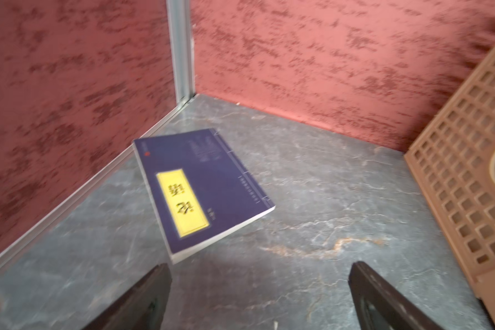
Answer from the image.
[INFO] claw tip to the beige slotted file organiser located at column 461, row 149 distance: 14.9 inches.
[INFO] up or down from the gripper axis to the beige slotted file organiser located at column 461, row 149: Down.
